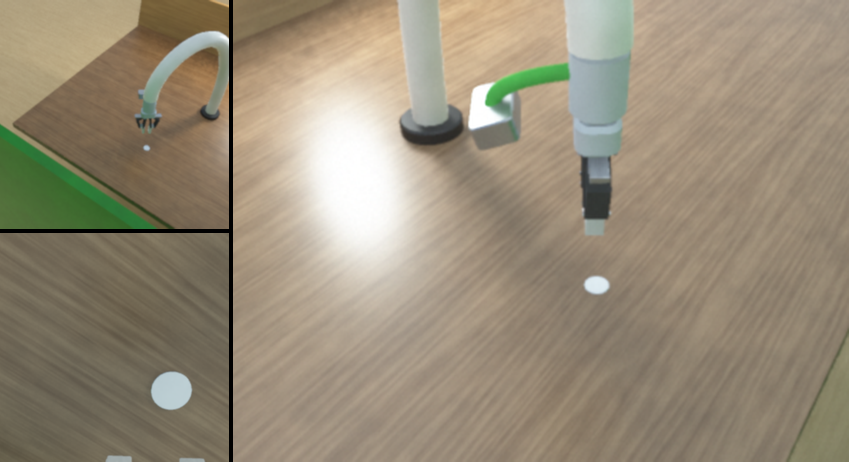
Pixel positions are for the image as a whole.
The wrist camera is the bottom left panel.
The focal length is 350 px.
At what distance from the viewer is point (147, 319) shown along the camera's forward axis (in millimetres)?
212

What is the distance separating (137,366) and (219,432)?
0.236ft

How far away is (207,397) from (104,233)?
0.390 feet

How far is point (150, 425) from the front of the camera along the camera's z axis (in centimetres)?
23.2

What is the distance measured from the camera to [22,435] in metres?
0.237

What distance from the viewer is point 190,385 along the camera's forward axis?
22.1cm

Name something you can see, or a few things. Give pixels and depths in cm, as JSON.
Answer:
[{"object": "coin", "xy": [171, 390], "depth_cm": 22.2}]

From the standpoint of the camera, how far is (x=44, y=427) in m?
0.235

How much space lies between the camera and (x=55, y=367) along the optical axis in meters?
0.223

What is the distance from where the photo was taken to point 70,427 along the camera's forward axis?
0.768 feet

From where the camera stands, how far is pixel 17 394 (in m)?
0.229

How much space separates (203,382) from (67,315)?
94 mm

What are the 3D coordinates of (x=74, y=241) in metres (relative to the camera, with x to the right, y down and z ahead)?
(-0.022, -0.060, 0.202)

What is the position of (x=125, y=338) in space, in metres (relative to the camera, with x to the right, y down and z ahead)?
(0.007, -0.005, 0.216)
